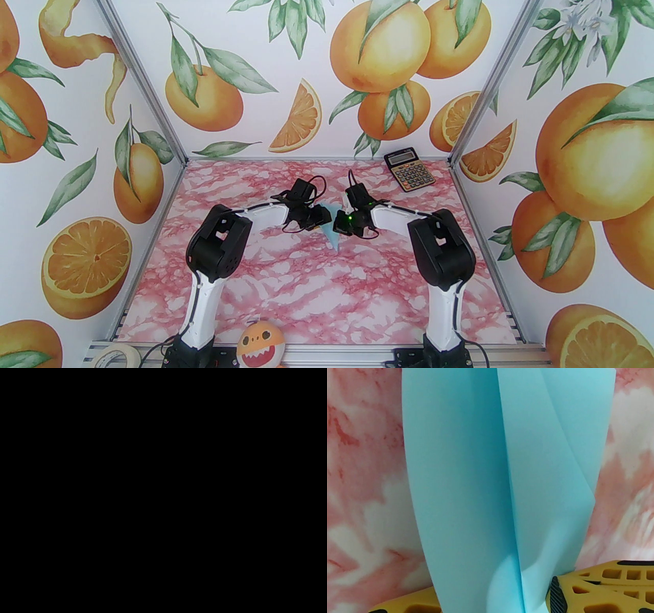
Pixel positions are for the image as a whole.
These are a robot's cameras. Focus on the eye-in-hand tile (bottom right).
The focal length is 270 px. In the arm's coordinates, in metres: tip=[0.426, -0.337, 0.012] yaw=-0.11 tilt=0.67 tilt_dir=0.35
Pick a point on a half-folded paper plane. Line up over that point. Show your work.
Half-folded paper plane: pixel (501, 442)
Going straight down, the gripper lands at: (495, 579)
Error right in the image: about 0.004 m
Error up in the image: about 0.051 m
Image right, in the arm's axes = (cos(yaw), sin(yaw)) = (cos(-0.11), sin(-0.11)) = (0.994, -0.110)
Image up, in the arm's axes = (-sin(yaw), cos(yaw)) = (0.110, 0.994)
Move = error right * image right + error up * image up = 0.004 * (0.994, -0.110) + 0.051 * (0.110, 0.994) = (0.010, 0.050) m
New position = tip + move = (0.426, -0.337) + (0.010, 0.050) = (0.436, -0.287) m
Length of the move = sqrt(0.010^2 + 0.050^2) = 0.051 m
Lined up already (within 0.02 m)? 0.051 >= 0.02, so no
